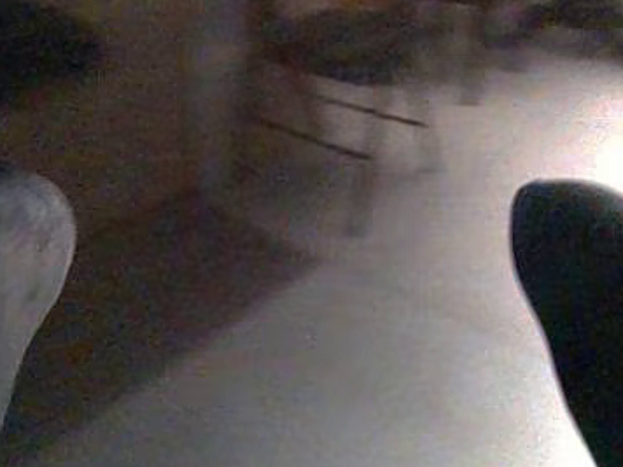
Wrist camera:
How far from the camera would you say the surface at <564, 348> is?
3.6 inches
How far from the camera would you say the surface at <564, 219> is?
3.6 inches
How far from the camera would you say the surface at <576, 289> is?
3.5 inches
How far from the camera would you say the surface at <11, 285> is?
3.2 inches
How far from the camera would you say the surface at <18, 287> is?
3.3 inches
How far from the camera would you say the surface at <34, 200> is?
3.4 inches
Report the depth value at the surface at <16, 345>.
3.5 inches
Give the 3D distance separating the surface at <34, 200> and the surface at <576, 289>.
2.6 inches
